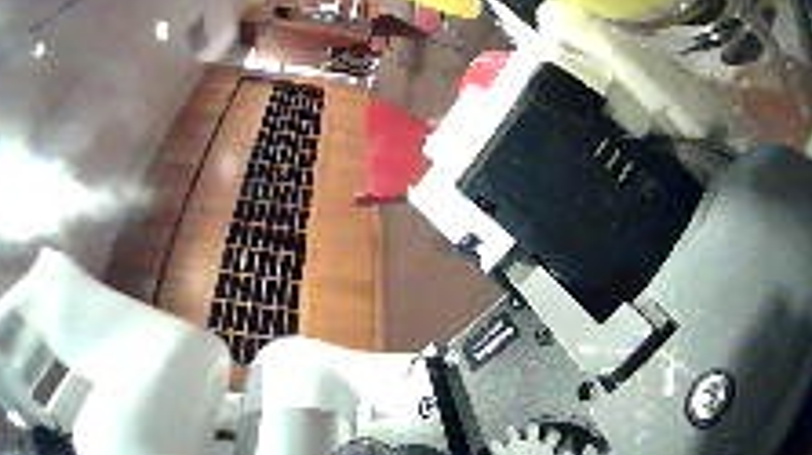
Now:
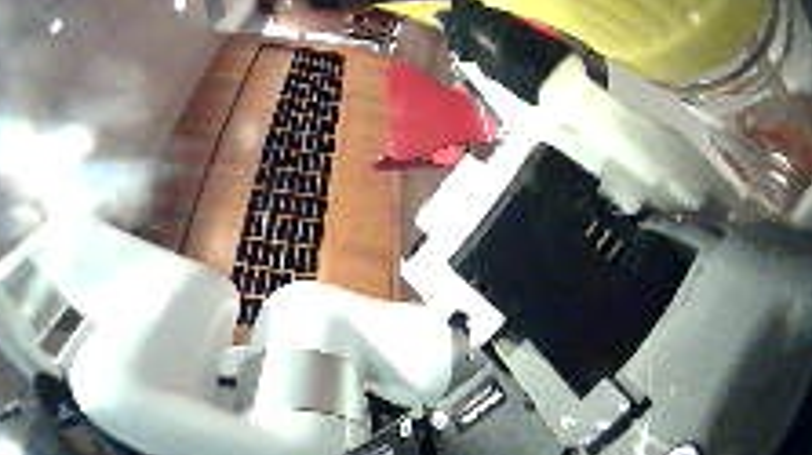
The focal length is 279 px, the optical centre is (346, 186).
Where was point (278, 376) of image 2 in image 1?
[277, 428]
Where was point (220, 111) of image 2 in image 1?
[199, 141]
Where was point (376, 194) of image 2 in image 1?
[357, 232]
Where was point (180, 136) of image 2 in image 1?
[160, 165]
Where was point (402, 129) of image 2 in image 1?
[381, 163]
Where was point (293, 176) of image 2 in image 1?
[271, 209]
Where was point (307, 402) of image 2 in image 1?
[307, 450]
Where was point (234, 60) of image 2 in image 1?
[215, 91]
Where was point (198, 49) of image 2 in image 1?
[179, 78]
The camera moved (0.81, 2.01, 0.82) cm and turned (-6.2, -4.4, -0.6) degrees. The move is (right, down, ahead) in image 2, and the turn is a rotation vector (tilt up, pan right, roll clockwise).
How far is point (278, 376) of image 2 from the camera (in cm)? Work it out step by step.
Same point in image 1: (277, 428)
Lens distortion: too large to triangulate
Estimated depth ~ 15.4 cm
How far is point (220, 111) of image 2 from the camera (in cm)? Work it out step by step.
Same point in image 1: (199, 141)
Lens distortion: too large to triangulate
Estimated depth ~ 272.3 cm
